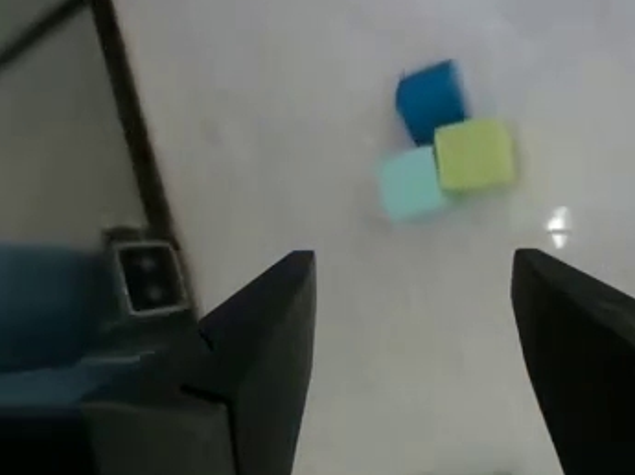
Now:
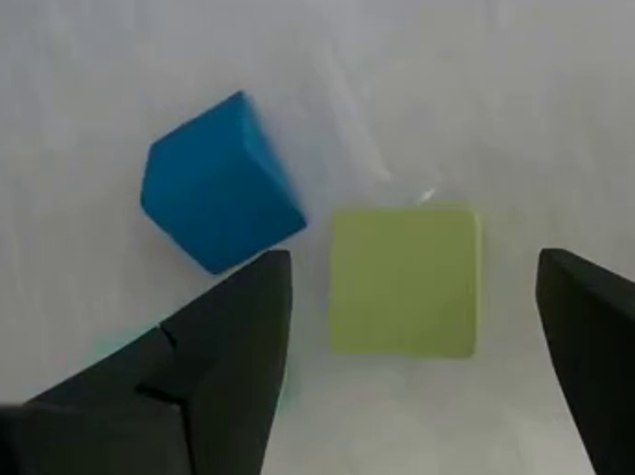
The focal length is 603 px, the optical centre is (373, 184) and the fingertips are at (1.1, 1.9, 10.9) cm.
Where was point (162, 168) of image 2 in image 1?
[406, 93]
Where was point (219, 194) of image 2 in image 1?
[435, 104]
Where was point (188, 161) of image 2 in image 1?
[420, 90]
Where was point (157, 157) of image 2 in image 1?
[402, 89]
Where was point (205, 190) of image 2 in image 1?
[428, 102]
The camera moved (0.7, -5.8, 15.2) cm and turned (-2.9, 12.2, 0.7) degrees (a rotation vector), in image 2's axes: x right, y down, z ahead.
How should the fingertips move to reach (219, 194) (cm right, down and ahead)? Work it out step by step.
Match in image 1: (435, 104)
Lens distortion: small
Corrected for the turn = (435, 104) rotated by (2.9, -12.2, -0.7) degrees = (305, 73)
Shift in y = 73 - 194 = -121 px
Pixels from centre = 73 - 184 = -111 px
Depth = (focal length * move down - pixels from centre * move ahead) / shift = (603 * (-5.8) - (-111) * 15.2) / (-121) = (-3497.4 - (-1687.2)) / (-121) = -1810.2 / (-121) = 15.0 cm
Right of the camera = (x - centre x) * depth / focal length = (219 - 373) * 15.0 / 603 = -3.8 cm
Down from the camera = (y - centre y) * depth / focal length = (194 - 184) * 15.0 / 603 = 0.2 cm
From the fingertips = (right, down, depth) - fingertips = (-3.8, 0.2, 15.0) - (1.1, 1.9, 10.9) = (-4.9, -1.7, 4.1) cm
Between the fingers? no
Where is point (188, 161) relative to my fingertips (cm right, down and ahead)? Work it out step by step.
Match in image 1: (420, 90)
Lens distortion: small
Corrected for the turn = (420, 90) rotated by (2.9, -12.2, -0.7) degrees = (289, 58)
Shift in y = 58 - 161 = -103 px
Pixels from centre = 58 - 184 = -126 px
Depth = (focal length * move down - pixels from centre * move ahead) / shift = (603 * (-5.8) - (-126) * 15.2) / (-103) = (-3497.4 - (-1915.2)) / (-103) = -1582.2 / (-103) = 15.4 cm
Right of the camera = (x - centre x) * depth / focal length = (188 - 373) * 15.4 / 603 = -4.7 cm
Down from the camera = (y - centre y) * depth / focal length = (161 - 184) * 15.4 / 603 = -0.6 cm
From the fingertips = (right, down, depth) - fingertips = (-4.7, -0.6, 15.4) - (1.1, 1.9, 10.9) = (-5.8, -2.5, 4.5) cm
Between the fingers? no
